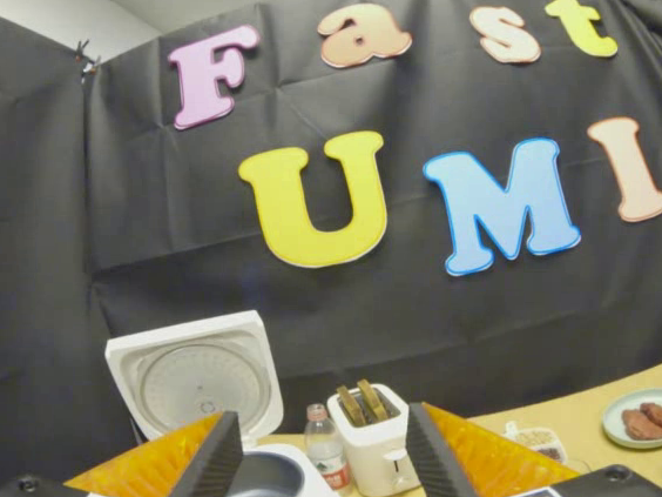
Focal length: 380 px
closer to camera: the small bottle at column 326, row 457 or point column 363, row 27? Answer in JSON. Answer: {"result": "small bottle at column 326, row 457"}
